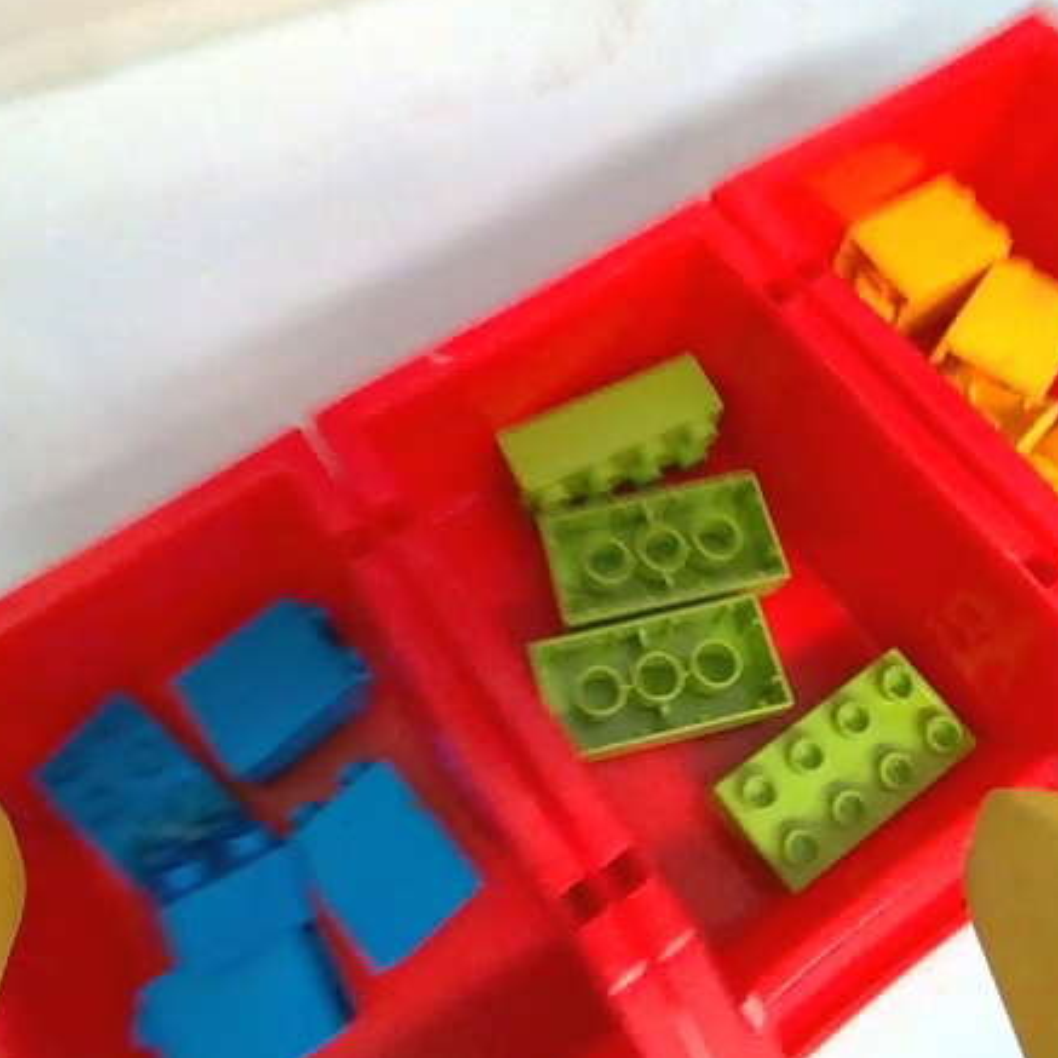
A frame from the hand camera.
I need the yellow brick at <1018, 328> at the lime green lego at <855, 759>. Do I move it left or right in the picture?
=> Left
In the picture, does the path from the yellow brick at <1018, 328> to the lime green lego at <855, 759> go down or up?
=> Down
Up or down in the image: which way must the yellow brick at <1018, 328> move to reach the lime green brick at <696, 671>?
=> Down
Direction check: does moving the lime green brick at <696, 671> to the yellow brick at <1018, 328> mean going left or right in the image?
=> Right
